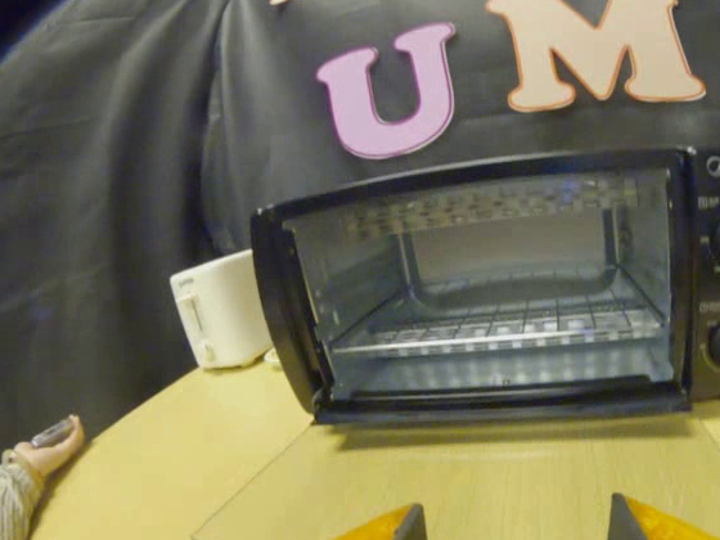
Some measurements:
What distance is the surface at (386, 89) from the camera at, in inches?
30.2 in

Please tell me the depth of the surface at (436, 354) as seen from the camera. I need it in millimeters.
317 mm

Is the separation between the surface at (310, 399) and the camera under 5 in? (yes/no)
no

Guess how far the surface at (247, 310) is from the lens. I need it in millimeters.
587 mm

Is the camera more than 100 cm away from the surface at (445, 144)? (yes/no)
no

